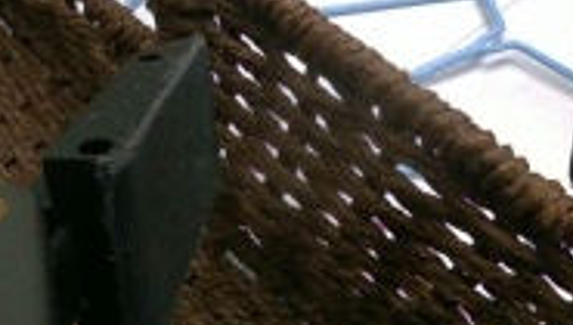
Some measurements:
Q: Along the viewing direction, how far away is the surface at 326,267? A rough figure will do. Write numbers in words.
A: Nineteen centimetres.
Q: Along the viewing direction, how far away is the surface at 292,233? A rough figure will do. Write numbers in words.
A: Twenty centimetres.
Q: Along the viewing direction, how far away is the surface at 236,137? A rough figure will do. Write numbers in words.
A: Twenty centimetres.
